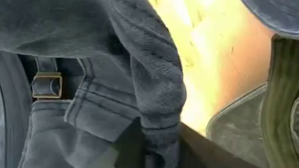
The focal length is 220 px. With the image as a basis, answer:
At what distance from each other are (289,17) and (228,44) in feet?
0.457

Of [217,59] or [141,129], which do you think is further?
[217,59]

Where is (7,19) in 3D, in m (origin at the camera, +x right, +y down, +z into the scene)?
(-0.069, -0.032, 0.104)

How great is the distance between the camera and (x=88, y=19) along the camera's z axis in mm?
112

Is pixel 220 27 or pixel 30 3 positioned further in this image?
pixel 220 27

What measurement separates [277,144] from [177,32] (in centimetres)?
22.2

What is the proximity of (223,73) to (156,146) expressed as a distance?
0.254 m

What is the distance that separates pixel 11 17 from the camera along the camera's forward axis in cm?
10.5

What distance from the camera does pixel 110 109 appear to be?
0.128m

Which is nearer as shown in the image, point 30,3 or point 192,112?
point 30,3

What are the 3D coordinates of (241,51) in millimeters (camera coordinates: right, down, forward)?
(120, -42, 294)

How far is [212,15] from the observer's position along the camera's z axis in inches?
12.84

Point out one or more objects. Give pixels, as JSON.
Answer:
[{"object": "brass buckle", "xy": [46, 86]}]

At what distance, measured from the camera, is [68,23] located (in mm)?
112

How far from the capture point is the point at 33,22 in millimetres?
109

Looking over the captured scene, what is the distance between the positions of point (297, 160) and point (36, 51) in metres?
0.276

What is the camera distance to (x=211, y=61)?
328 mm

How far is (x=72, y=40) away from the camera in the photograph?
4.58 inches
